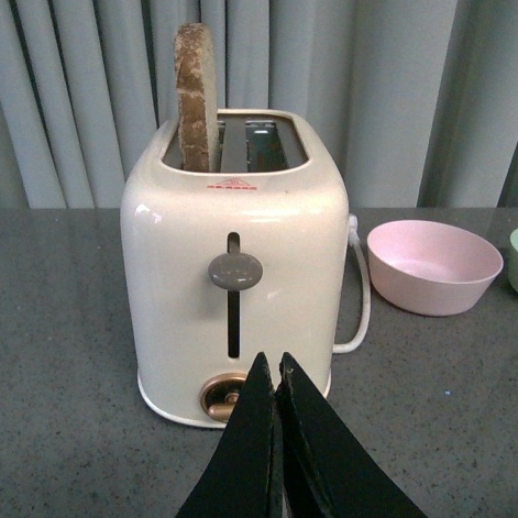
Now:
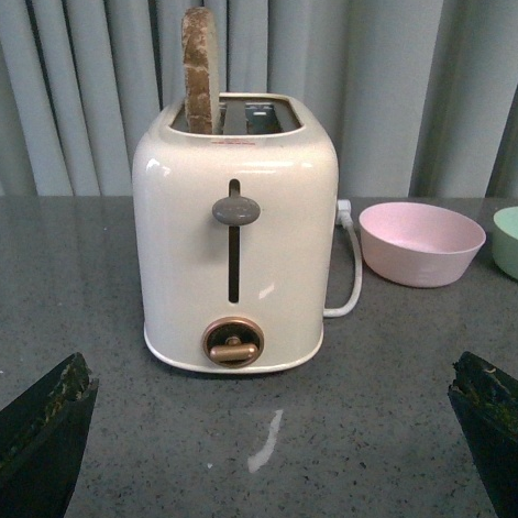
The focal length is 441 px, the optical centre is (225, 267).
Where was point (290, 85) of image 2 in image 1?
[293, 90]
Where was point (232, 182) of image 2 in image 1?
[231, 235]
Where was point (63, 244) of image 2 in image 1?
[54, 265]
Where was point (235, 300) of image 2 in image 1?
[236, 356]
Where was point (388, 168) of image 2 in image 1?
[396, 177]
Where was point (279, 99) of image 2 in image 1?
[282, 117]
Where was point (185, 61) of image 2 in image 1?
[178, 85]
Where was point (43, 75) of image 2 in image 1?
[31, 82]
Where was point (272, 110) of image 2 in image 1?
[274, 128]
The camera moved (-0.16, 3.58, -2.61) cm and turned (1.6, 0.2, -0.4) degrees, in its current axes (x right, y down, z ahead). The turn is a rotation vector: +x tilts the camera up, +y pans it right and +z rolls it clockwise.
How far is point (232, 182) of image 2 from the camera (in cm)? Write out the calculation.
Match in image 1: (231, 235)
Lens distortion: small
Without the rotation = (231, 235) rotated by (-1.6, -0.2, 0.4) degrees = (230, 247)
Shift in y = 247 − 182 = 65 px
Pixels from centre = 247 − 267 = -20 px
Depth = (focal length × move down − pixels from centre × move ahead) ÷ shift = (441 × 3.58 − (-20) × (-2.61)) ÷ 65 = (1578.78 − 52.2) ÷ 65 = 1526.58 ÷ 65 = 23.5 cm
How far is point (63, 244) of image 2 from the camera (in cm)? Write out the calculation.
Match in image 1: (54, 265)
Lens distortion: small
Without the rotation = (54, 265) rotated by (-1.6, -0.2, 0.4) degrees = (52, 276)
Shift in y = 276 − 244 = 32 px
Pixels from centre = 276 − 267 = 9 px
Depth = (focal length × move down − pixels from centre × move ahead) ÷ shift = (441 × 3.58 − 9 × (-2.61)) ÷ 32 = (1578.78 − (-23.49)) ÷ 32 = 1602.27 ÷ 32 = 50.1 cm
